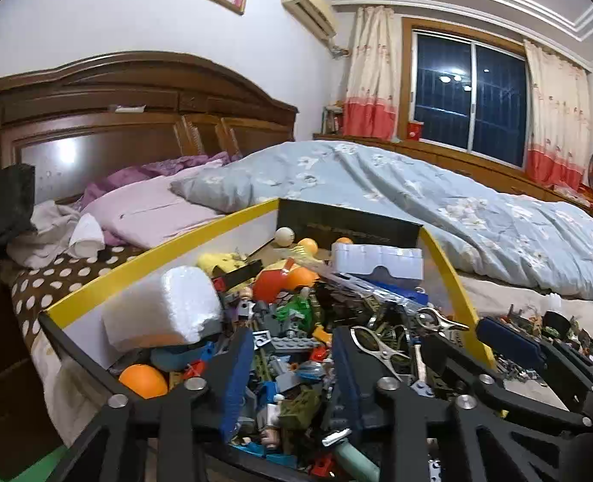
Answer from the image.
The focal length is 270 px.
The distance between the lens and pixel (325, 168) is 83.6 cm.
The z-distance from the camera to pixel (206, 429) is 5.6 cm.
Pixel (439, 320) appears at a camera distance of 18.8 cm.
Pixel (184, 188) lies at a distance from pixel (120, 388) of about 68.5 cm.
